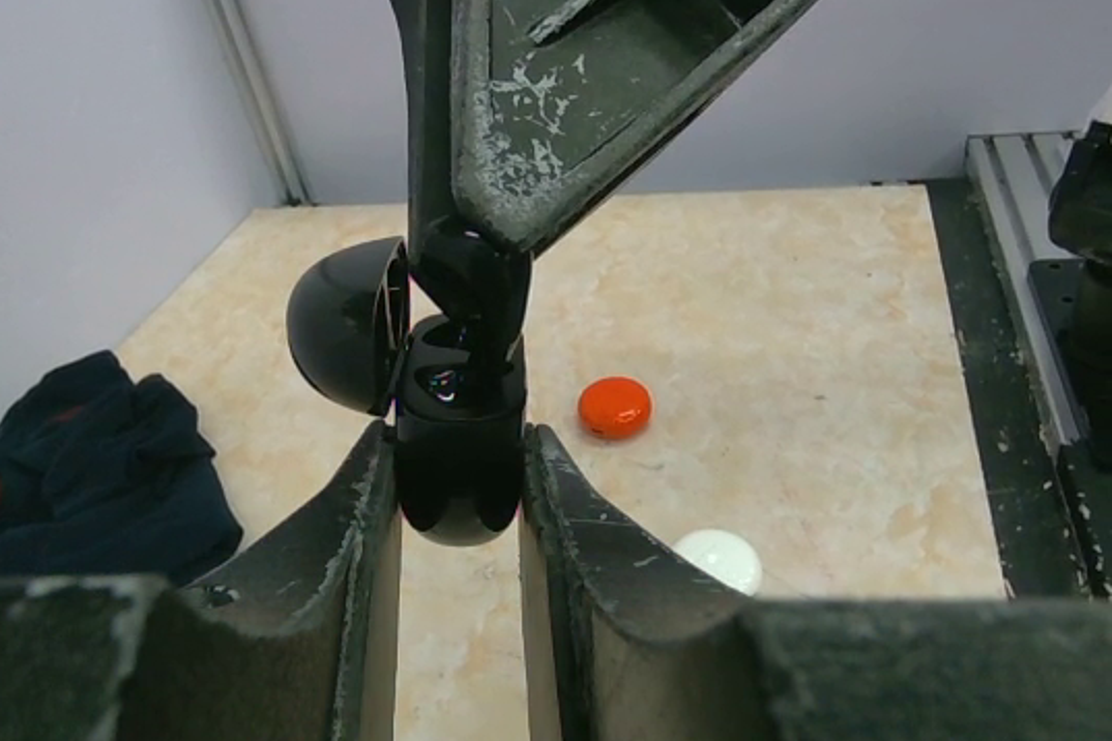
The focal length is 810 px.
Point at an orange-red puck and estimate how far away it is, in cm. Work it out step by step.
Location: (618, 402)
Endpoints: (578, 407), (651, 407)
Size in pixels = 651 − 578 = 73 px
Real size ≈ 4.7 cm
Depth = focal length × real size / size in pixels = 810 × 4.7 / 73 = 52.2 cm
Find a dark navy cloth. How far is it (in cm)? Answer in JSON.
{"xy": [92, 479], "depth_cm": 54.3}
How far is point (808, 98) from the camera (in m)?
0.75
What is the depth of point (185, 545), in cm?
50.7
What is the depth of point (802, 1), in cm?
13.0
